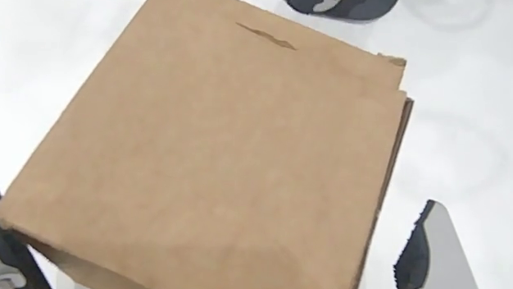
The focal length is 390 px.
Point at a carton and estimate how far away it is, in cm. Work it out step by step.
Pixel: (214, 166)
Edges: (65, 109), (373, 229)
Apparent span = √((373 − 65)² + (229 − 109)²) = 331 px
True span ≈ 8.2 cm
Depth = focal length × true span / apparent span = 390 × 8.2 / 331 = 9.7 cm
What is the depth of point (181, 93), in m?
0.103
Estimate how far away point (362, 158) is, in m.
0.103
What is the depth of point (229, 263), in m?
0.086
